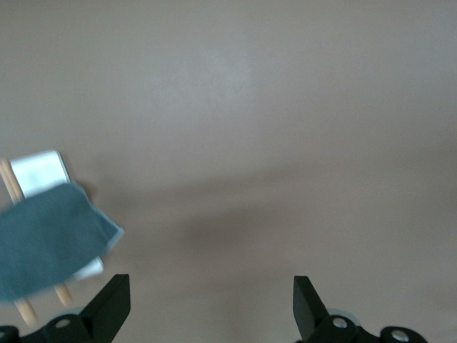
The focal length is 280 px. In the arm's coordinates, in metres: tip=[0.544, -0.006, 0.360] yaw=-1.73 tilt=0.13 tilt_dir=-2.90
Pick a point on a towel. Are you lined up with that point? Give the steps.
Towel: at (53, 232)
Going straight down, the gripper lands at: (215, 168)
Error right in the picture ≈ -0.258 m
Error up in the picture ≈ -0.077 m
Picture right, in the arm's axes = (cos(yaw), sin(yaw)) = (cos(-1.73), sin(-1.73)) = (-0.159, -0.987)
Picture up, in the arm's axes = (-sin(yaw), cos(yaw)) = (0.987, -0.159)
Move = error right · picture right + error up · picture up = -0.258 · (-0.159, -0.987) + (-0.077) · (0.987, -0.159) = (-0.035, 0.267) m
New position = tip + move = (0.544, -0.006) + (-0.035, 0.267) = (0.509, 0.261) m
Length of the move = √((-0.035)² + 0.267²) = 0.269 m
Lined up (within 0.02 m)? 0.269 ≥ 0.02, so no
